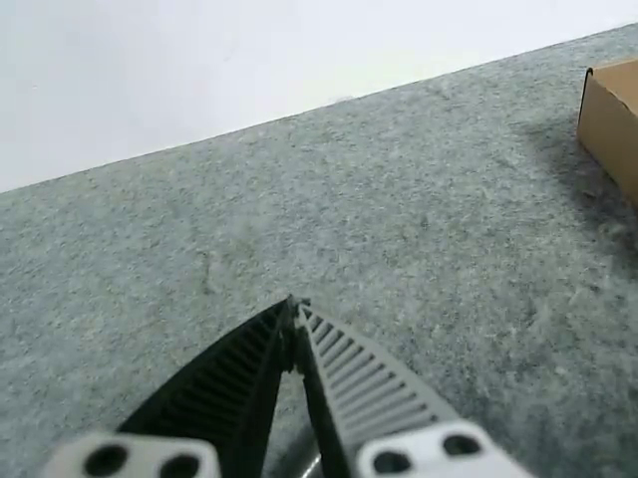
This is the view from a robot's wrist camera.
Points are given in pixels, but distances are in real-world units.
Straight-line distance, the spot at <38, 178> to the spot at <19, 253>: 0.124 m.
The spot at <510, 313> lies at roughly 0.224 m from the camera.
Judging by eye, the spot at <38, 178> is 0.468 m from the camera.
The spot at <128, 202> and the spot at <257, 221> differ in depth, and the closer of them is the spot at <257, 221>.
